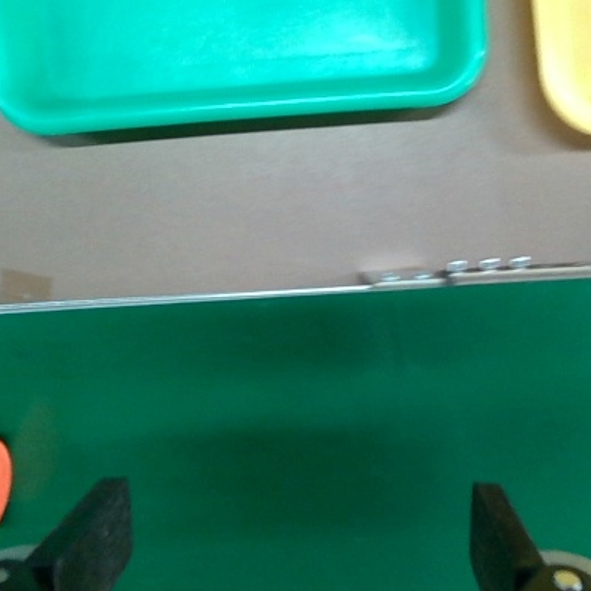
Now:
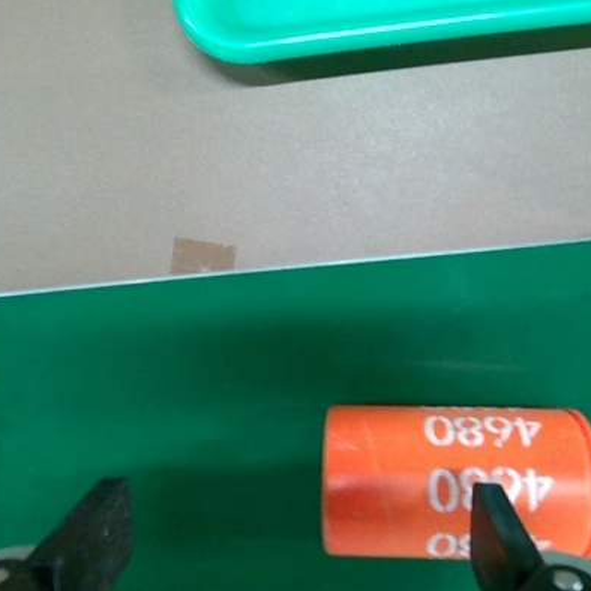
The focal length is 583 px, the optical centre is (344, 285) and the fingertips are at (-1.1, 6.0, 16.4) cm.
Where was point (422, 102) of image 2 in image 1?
[205, 165]
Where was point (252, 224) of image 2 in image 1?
[67, 259]
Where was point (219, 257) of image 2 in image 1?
[39, 285]
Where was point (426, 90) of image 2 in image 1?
[208, 156]
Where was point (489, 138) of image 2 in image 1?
[260, 196]
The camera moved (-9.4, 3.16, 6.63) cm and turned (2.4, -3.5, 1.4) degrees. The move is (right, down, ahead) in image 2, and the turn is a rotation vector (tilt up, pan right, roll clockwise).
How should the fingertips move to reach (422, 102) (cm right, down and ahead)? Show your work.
Match in image 1: (205, 165)
Lens distortion: small
With the camera's turn undone = (205, 165) rotated by (-2.4, 3.5, -1.4) degrees = (241, 195)
Parallax in x = 241 - 422 = -181 px
Pixels from centre = 241 - 344 = -103 px
Depth = (focal length × move right - pixels from centre × move ahead) / parallax = (583 × (-9.4) - (-103) × 6.63) / (-181) = (-5480.2 - (-682.89)) / (-181) = -4797.31 / (-181) = 26.5 cm
Right of the camera = (x - centre x) × depth / focal length = (422 - 344) × 26.5 / 583 = 3.5 cm
Down from the camera = (y - centre y) × depth / focal length = (102 - 285) × 26.5 / 583 = -8.3 cm
Offset = (right, down, depth) - fingertips = (3.5, -8.3, 26.5) - (-1.1, 6.0, 16.4) = (4.6, -14.3, 10.1) cm
Between the fingers? no
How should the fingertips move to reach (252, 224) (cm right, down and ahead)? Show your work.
Match in image 1: (67, 259)
Lens distortion: small
With the camera's turn undone = (67, 259) rotated by (-2.4, 3.5, -1.4) degrees = (109, 290)
Parallax in x = 109 - 252 = -143 px
Pixels from centre = 109 - 344 = -235 px
Depth = (focal length × move right - pixels from centre × move ahead) / parallax = (583 × (-9.4) - (-235) × 6.63) / (-143) = (-5480.2 - (-1558.05)) / (-143) = -3922.15 / (-143) = 27.4 cm
Right of the camera = (x - centre x) × depth / focal length = (252 - 344) × 27.4 / 583 = -4.3 cm
Down from the camera = (y - centre y) × depth / focal length = (224 - 285) × 27.4 / 583 = -2.9 cm
Offset = (right, down, depth) - fingertips = (-4.3, -2.9, 27.4) - (-1.1, 6.0, 16.4) = (-3.2, -8.9, 11.0) cm
Between the fingers? no
